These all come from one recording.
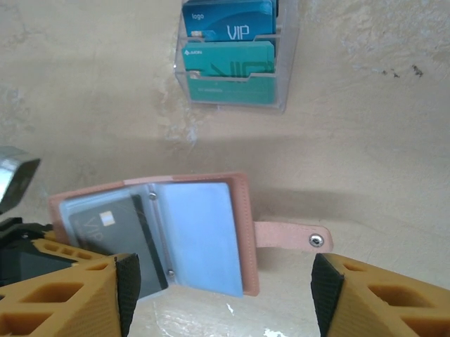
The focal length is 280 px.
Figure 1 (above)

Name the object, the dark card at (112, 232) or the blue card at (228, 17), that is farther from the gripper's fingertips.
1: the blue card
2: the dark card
1

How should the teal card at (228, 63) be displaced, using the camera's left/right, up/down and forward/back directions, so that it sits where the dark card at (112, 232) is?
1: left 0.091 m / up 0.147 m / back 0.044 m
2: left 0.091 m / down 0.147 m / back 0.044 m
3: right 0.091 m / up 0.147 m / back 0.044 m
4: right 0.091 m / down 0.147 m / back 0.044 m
2

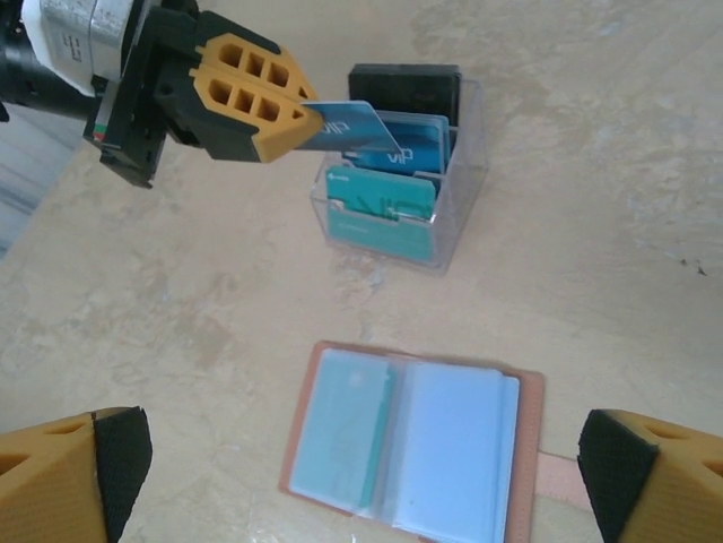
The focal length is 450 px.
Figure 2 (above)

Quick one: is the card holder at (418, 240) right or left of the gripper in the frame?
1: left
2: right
2

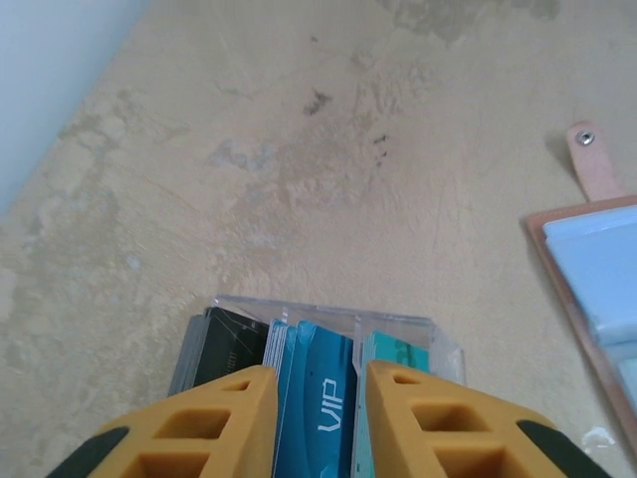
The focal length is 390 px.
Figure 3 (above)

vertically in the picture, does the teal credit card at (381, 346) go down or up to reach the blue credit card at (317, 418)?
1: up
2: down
2

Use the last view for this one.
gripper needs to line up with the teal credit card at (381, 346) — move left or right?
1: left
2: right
2

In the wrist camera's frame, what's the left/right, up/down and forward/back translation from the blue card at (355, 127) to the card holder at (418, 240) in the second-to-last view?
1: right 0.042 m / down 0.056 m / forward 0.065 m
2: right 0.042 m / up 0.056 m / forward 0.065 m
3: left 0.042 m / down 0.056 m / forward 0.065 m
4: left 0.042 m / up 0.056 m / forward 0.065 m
1

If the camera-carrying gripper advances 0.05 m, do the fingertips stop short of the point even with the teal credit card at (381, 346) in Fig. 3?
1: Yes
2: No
1

